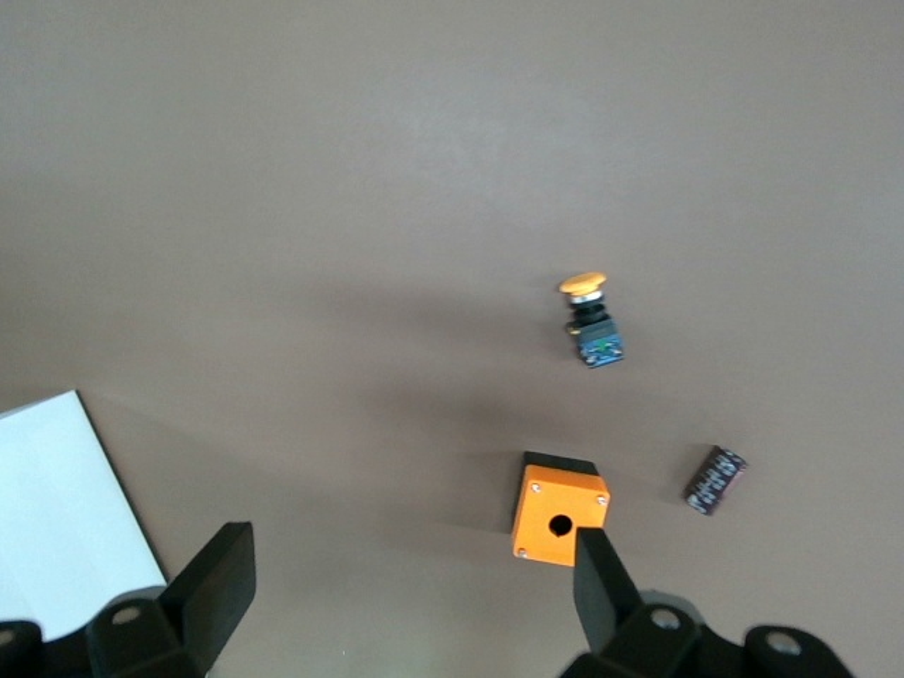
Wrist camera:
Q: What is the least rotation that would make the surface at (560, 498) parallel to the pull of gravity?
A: 88°.
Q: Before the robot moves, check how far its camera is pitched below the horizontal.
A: 77°.
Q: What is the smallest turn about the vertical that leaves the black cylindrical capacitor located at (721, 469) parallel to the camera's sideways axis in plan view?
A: 60°.
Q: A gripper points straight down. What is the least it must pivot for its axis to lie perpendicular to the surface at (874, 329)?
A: 0°.
